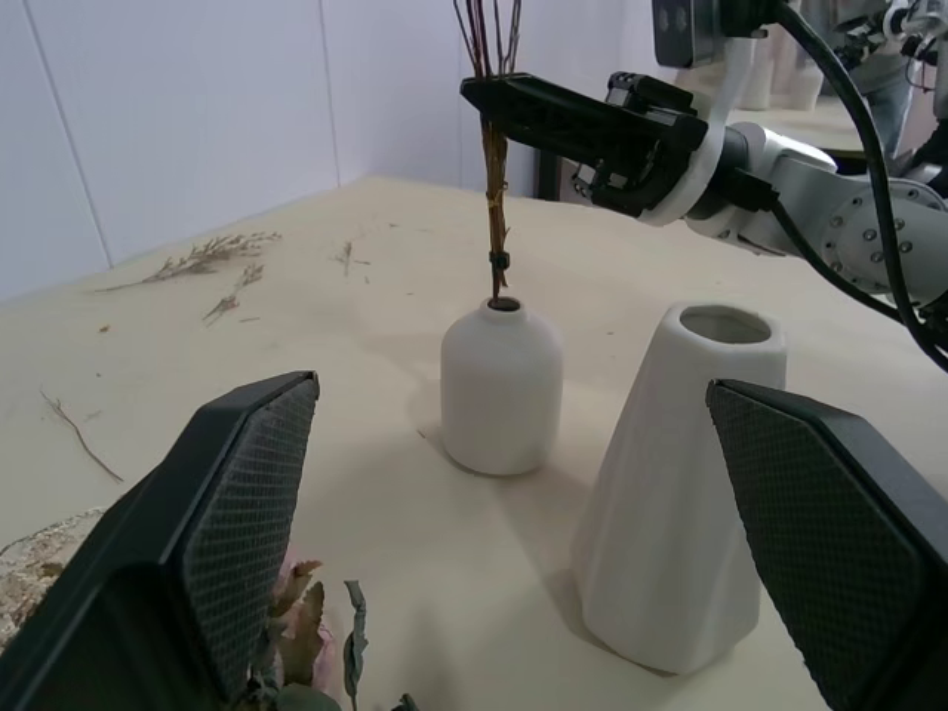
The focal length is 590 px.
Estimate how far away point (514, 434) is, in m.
0.326
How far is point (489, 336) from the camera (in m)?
0.318
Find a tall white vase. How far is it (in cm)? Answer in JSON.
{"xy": [662, 566], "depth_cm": 22.1}
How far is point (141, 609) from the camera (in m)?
0.058
